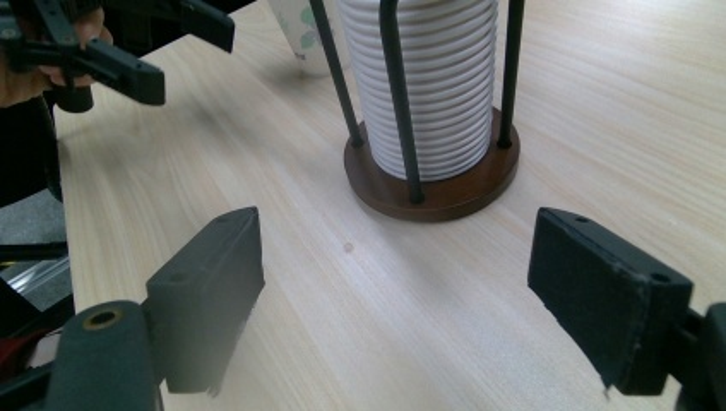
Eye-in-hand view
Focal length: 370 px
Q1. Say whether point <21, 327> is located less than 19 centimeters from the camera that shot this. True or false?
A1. false

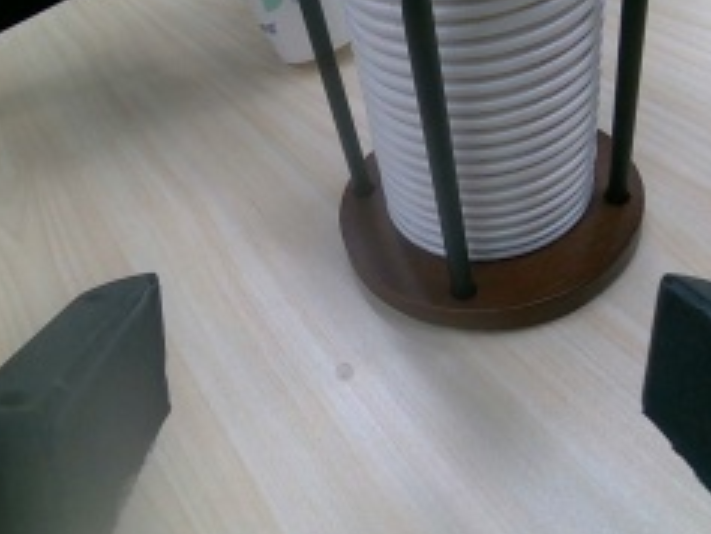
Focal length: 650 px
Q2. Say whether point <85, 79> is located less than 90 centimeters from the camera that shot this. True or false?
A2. true

